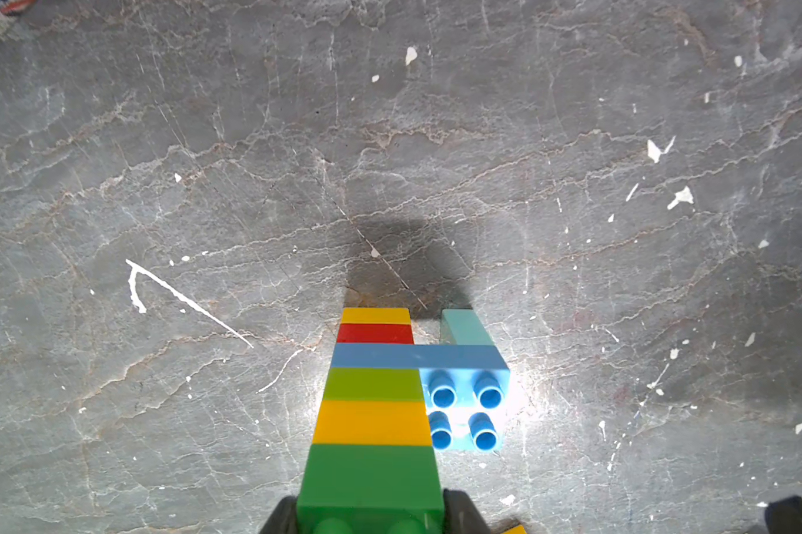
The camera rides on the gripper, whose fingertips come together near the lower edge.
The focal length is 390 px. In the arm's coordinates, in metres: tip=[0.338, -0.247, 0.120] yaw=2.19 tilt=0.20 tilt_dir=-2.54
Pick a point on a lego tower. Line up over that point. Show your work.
Lego tower: pixel (374, 417)
Spot straight below the gripper: (372, 520)
Offset right in the picture ≈ 0.000 m
Offset up in the picture ≈ 0.016 m
Picture right, in the arm's axes = (cos(yaw), sin(yaw)) = (cos(2.19), sin(2.19)) = (-0.580, 0.814)
Picture up, in the arm's axes = (-sin(yaw), cos(yaw)) = (-0.814, -0.580)
Move = offset right · picture right + offset up · picture up = 0.000 · (-0.580, 0.814) + 0.016 · (-0.814, -0.580) = (-0.013, -0.009) m
Target = tip + move = (0.338, -0.247) + (-0.013, -0.009) = (0.325, -0.256) m
Length of the move = √((-0.013)² + (-0.009)²) = 0.016 m
Lined up already (within 0.02 m)? 0.016 < 0.02, so yes
